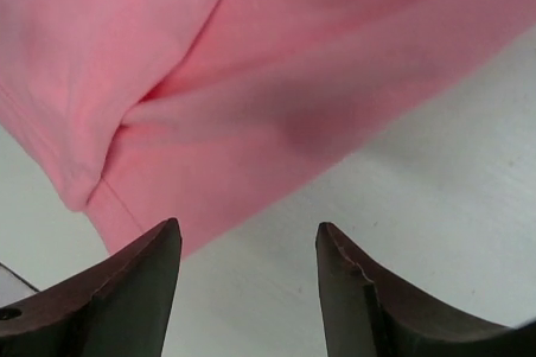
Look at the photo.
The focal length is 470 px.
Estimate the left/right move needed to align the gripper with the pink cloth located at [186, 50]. 0.031 m left
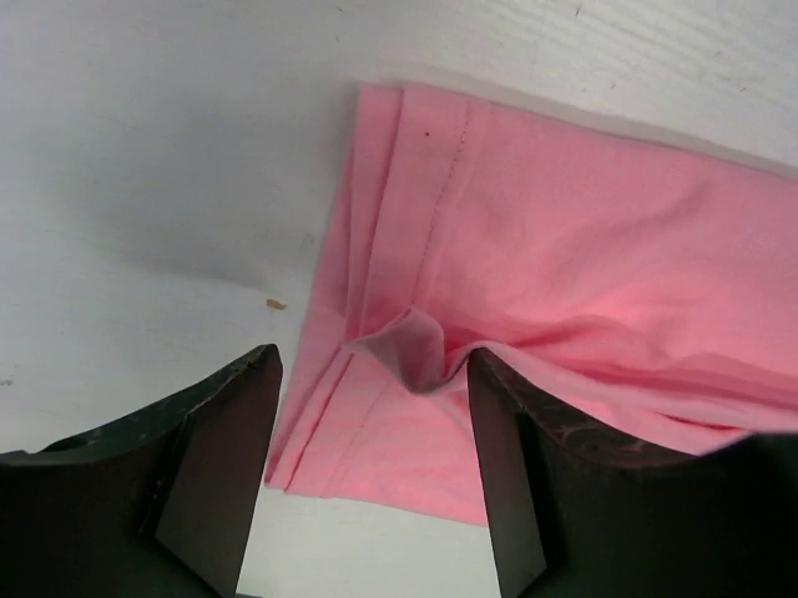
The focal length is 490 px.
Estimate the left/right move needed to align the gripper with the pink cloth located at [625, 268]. 0.082 m right
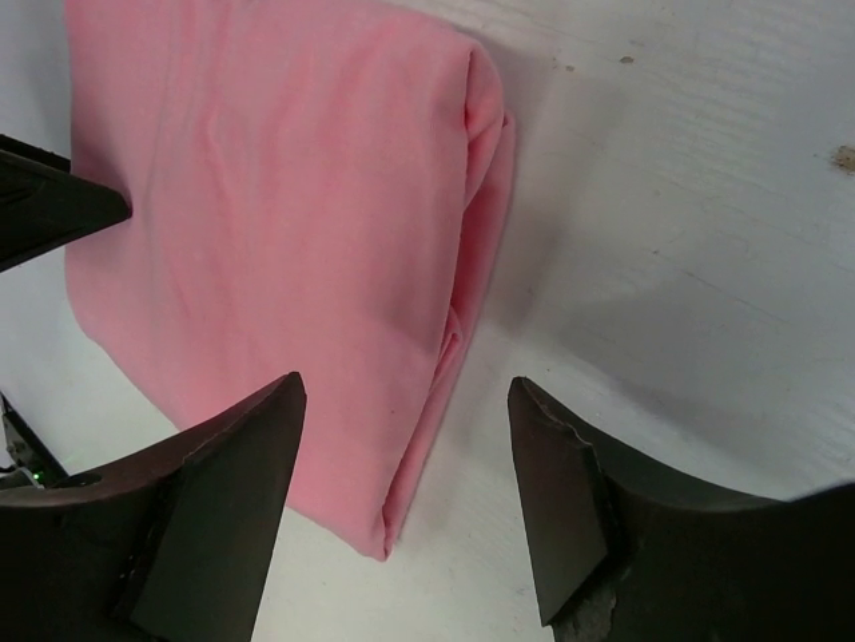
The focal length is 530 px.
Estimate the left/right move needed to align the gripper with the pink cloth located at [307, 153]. 0.033 m left
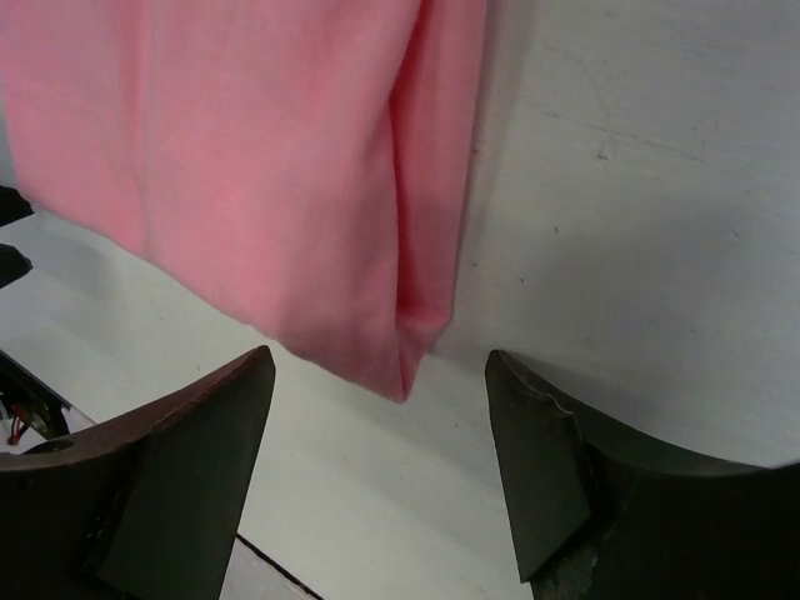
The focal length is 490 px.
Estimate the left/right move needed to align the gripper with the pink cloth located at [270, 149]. 0.030 m left
